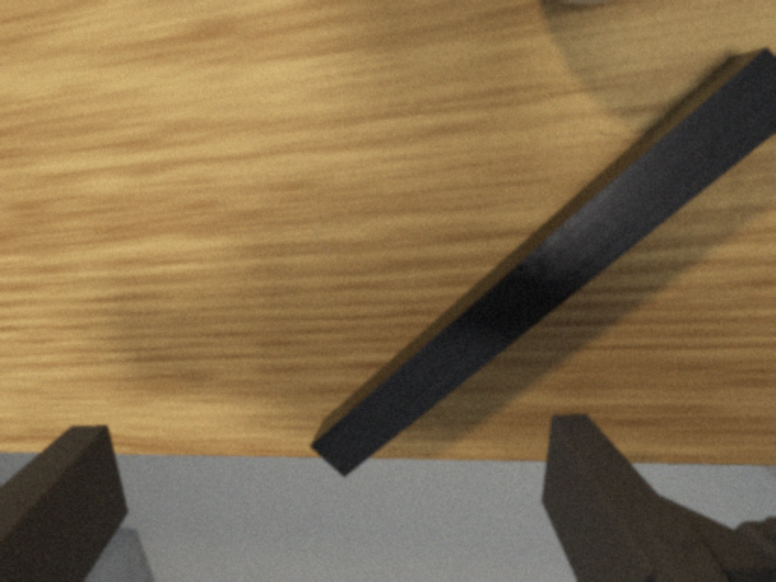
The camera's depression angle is 68°.
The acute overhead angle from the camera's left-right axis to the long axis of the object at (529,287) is 47°.
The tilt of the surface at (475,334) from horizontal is 0°.
